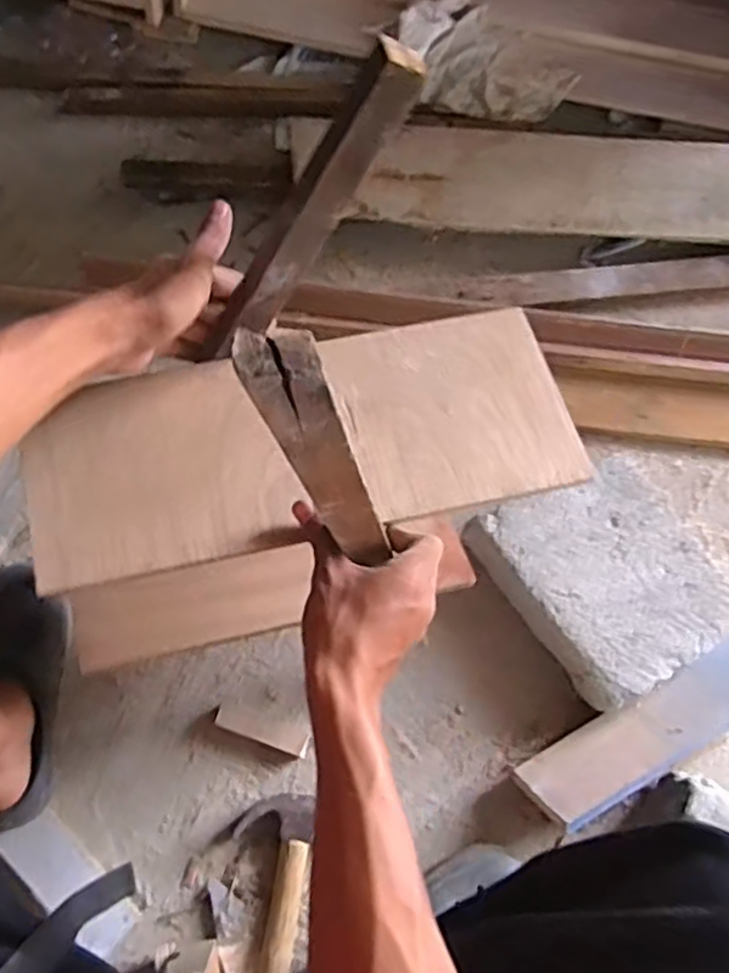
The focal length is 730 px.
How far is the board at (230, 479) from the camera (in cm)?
53.0
